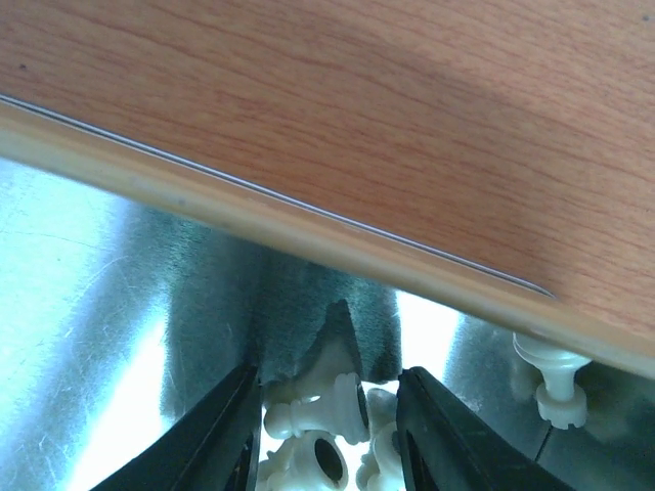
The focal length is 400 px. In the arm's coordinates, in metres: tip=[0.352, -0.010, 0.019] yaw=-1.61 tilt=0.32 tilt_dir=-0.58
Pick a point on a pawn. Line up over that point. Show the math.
Pawn: at (340, 413)
Where the gripper would land: (329, 390)
Offset right in the image ≈ 0.002 m
Offset up in the image ≈ -0.004 m
Image right, in the arm's axes = (cos(yaw), sin(yaw)) = (cos(-1.61), sin(-1.61)) = (-0.039, -0.999)
Image up, in the arm's axes = (-sin(yaw), cos(yaw)) = (0.999, -0.039)
Move = offset right · image right + offset up · image up = 0.002 · (-0.039, -0.999) + (-0.004) · (0.999, -0.039) = (-0.004, -0.002) m
New position = tip + move = (0.352, -0.010) + (-0.004, -0.002) = (0.348, -0.012) m
Distance to move = √((-0.004)² + (-0.002)²) = 0.004 m
Lined up already (within 0.02 m)? 0.004 < 0.02, so yes
